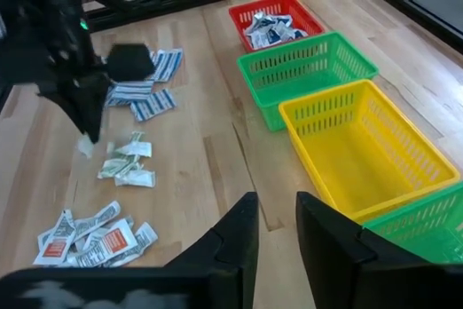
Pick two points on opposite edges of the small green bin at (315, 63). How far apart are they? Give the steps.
Physical size ≈ 14.9 cm
Opposite edges: (254, 96), (353, 47)
Size in the image = √((353 − 254)² + (96 − 47)²) = 110 px
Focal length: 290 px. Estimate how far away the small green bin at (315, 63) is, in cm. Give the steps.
Depth = focal length × physical size ÷ size in the image = 290 × 14.9 ÷ 110 = 39.3 cm
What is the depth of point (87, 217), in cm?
32.6
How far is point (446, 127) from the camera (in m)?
0.347
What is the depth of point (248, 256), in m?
0.071
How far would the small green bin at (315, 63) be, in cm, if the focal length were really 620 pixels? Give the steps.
Depth = focal length × physical size ÷ size in the image = 620 × 14.9 ÷ 110 = 84.0 cm
